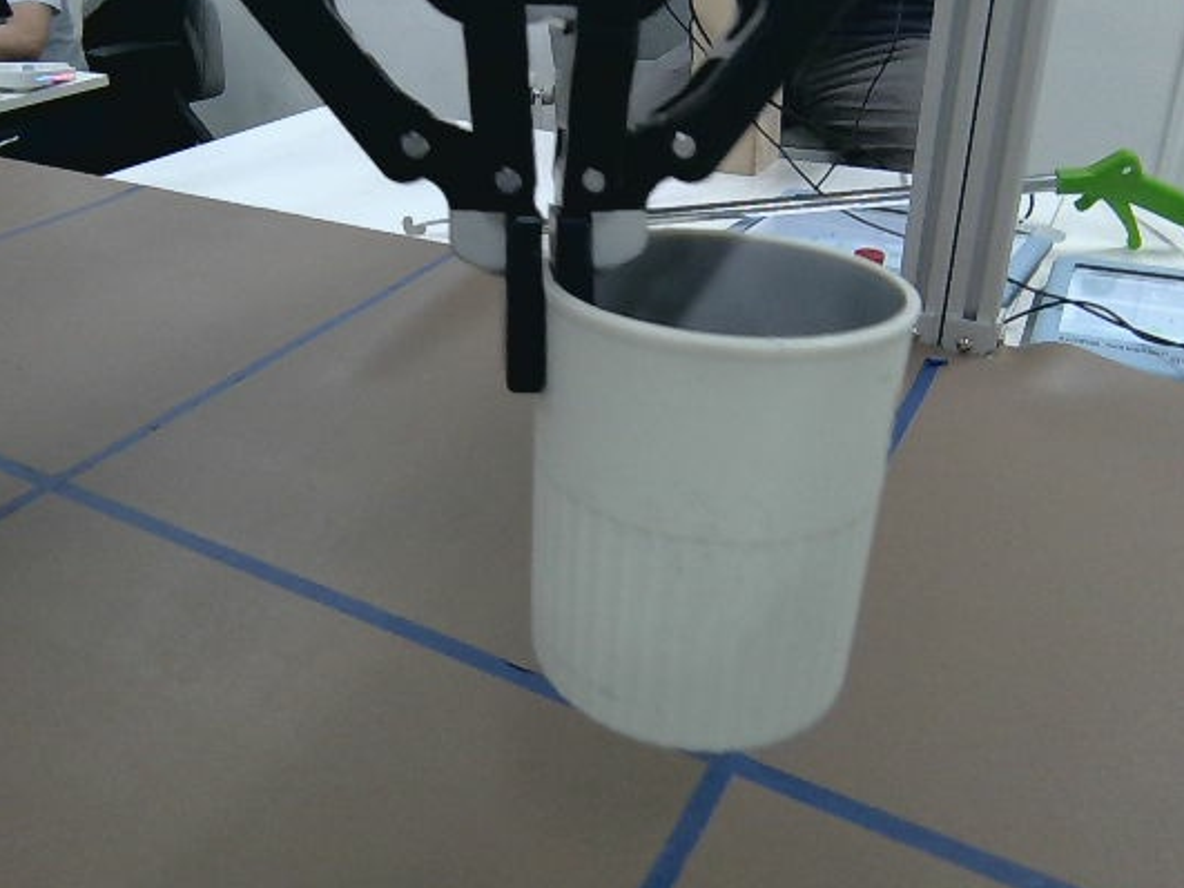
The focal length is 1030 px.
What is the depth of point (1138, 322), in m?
0.874
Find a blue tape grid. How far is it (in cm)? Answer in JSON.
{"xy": [286, 581], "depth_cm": 49.0}
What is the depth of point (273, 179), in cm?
141.0
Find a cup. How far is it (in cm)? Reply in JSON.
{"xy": [716, 402], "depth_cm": 20.5}
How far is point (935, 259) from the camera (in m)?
0.647
